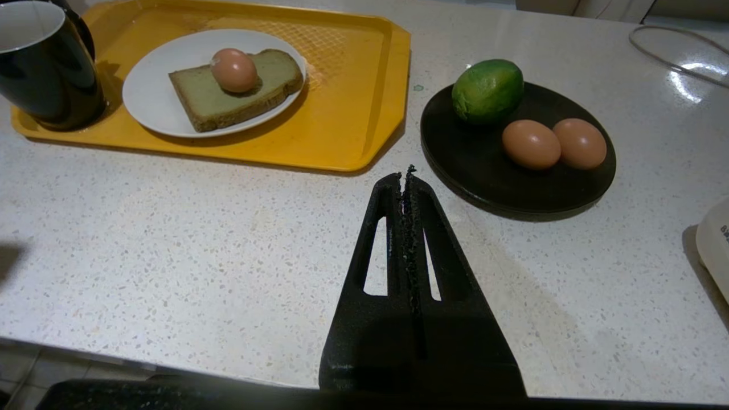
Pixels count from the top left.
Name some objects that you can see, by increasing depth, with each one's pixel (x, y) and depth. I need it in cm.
black mug: [47, 70], 33.4 cm
brown egg: [531, 144], 34.0 cm
brown egg: [584, 147], 34.6 cm
green avocado: [486, 93], 35.6 cm
black round plate: [471, 160], 36.5 cm
brown egg: [234, 70], 37.2 cm
bread slice: [208, 107], 37.3 cm
white plate: [149, 94], 40.0 cm
yellow tray: [352, 99], 42.1 cm

